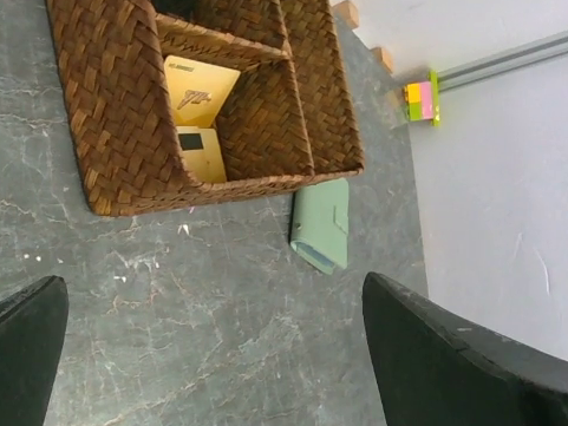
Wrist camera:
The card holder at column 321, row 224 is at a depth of 516 mm.
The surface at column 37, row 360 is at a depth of 117 mm.
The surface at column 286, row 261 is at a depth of 483 mm.
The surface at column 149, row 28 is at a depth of 253 mm.
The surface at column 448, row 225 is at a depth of 901 mm.
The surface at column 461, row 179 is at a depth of 910 mm.
